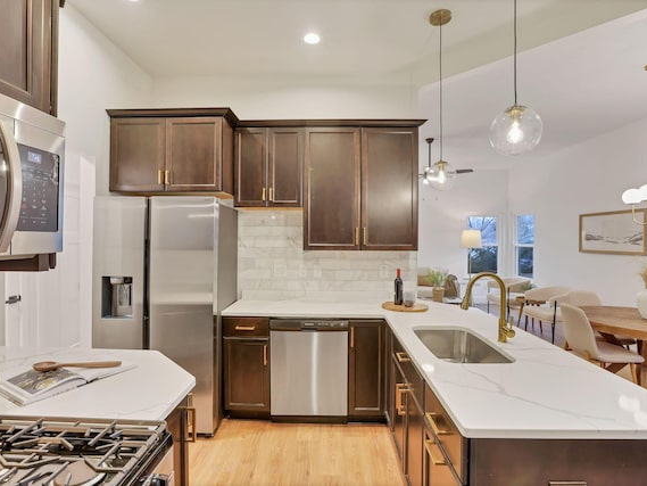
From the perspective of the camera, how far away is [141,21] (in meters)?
2.64

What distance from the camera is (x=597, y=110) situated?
4353 millimetres

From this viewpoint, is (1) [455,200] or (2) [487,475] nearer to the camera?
(2) [487,475]

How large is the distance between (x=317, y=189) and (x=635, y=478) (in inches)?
99.1

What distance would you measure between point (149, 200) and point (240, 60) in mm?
1483

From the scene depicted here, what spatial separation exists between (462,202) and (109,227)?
7.21 metres

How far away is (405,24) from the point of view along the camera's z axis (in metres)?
2.65

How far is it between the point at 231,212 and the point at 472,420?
249 centimetres

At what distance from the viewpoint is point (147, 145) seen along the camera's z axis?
2.91 m

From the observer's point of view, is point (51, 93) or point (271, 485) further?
point (271, 485)

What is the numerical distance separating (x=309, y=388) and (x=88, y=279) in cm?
190

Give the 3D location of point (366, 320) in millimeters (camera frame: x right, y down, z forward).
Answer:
(338, 604, 2850)

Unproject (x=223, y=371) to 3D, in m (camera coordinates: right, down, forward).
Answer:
(-0.79, 1.02, 2.88)

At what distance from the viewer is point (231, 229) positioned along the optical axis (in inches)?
124

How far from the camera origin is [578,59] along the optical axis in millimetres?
3119

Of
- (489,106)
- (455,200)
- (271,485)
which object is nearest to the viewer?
(271,485)

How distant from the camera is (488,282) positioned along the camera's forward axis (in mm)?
7638

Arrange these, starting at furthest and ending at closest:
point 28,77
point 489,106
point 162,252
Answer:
point 489,106 → point 162,252 → point 28,77

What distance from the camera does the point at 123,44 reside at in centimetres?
296

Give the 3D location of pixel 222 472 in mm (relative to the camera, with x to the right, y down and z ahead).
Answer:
(-642, 1458, 2315)

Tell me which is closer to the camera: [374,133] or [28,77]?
[28,77]

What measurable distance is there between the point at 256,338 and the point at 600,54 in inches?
144

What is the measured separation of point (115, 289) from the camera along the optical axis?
2.73 meters
